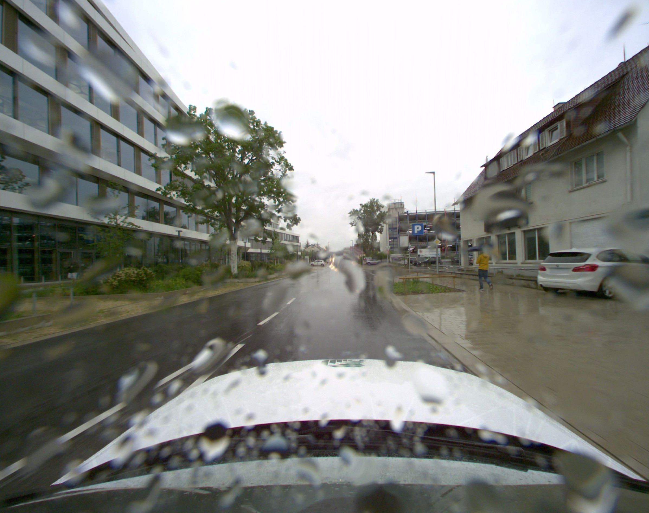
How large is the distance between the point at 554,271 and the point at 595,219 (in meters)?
6.28

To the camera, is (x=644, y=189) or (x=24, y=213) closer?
(x=644, y=189)

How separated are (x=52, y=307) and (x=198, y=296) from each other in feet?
14.6

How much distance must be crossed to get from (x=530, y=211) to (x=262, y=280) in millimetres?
18791

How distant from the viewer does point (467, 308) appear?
7252 millimetres

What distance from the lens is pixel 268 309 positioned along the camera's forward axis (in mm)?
8438

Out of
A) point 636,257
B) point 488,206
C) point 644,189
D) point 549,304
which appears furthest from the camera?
point 488,206

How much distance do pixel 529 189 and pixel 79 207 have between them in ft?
112

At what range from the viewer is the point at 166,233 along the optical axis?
34417mm

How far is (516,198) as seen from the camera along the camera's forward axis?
55.0 ft

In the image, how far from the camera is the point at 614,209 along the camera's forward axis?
1059 centimetres

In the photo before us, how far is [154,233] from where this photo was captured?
3348 centimetres

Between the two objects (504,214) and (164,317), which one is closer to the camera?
(164,317)

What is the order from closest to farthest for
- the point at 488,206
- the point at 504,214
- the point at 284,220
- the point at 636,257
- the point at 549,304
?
the point at 549,304 < the point at 636,257 < the point at 504,214 < the point at 488,206 < the point at 284,220

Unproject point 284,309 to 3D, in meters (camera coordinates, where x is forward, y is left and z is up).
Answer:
(8.38, 1.25, -1.67)

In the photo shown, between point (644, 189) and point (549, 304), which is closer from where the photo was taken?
point (549, 304)

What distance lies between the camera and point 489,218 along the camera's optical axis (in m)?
19.4

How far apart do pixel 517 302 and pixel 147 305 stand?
40.4ft

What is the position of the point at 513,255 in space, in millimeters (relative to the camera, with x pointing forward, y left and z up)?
(19010, -14250, 89)

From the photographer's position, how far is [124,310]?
8689 millimetres

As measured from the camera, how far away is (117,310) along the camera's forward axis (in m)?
8.97

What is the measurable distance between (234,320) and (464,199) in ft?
73.0

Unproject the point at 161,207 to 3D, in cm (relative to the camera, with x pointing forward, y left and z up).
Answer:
(3431, 2034, 608)
